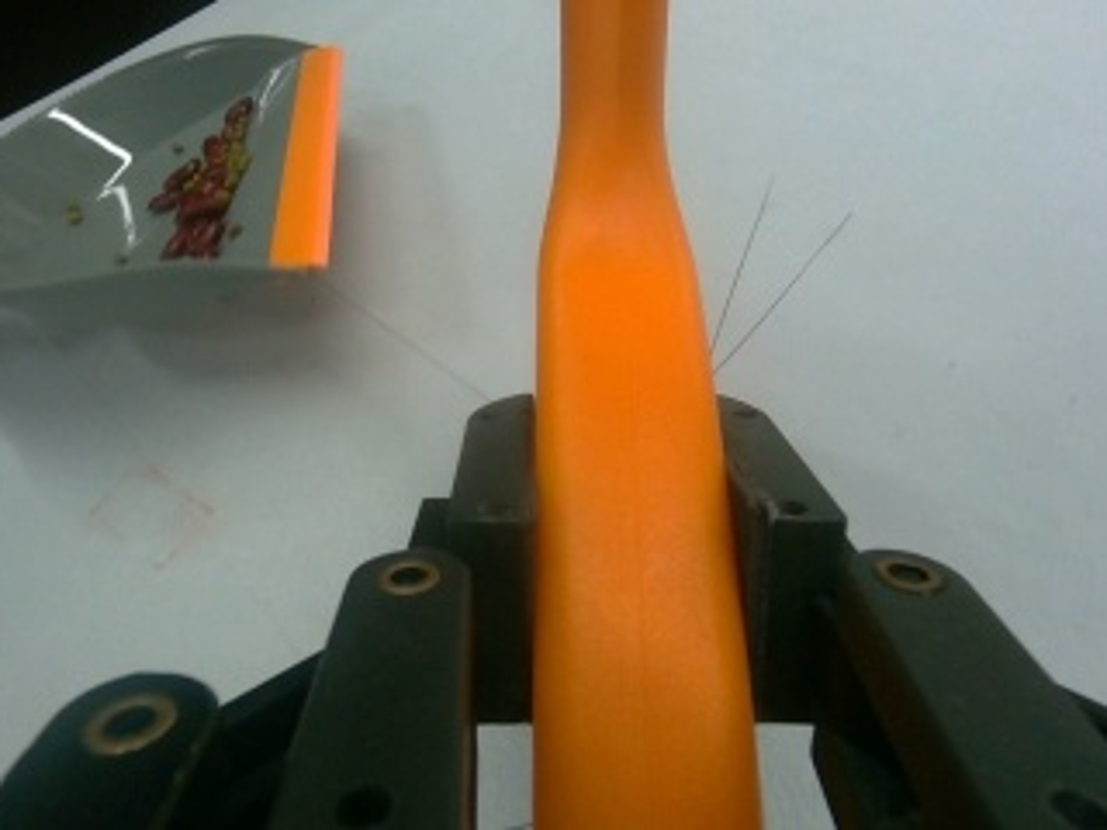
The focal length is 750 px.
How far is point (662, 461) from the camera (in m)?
0.087
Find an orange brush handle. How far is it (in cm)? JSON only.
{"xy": [641, 700], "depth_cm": 7.4}
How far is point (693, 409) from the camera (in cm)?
9.0
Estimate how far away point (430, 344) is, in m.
0.265
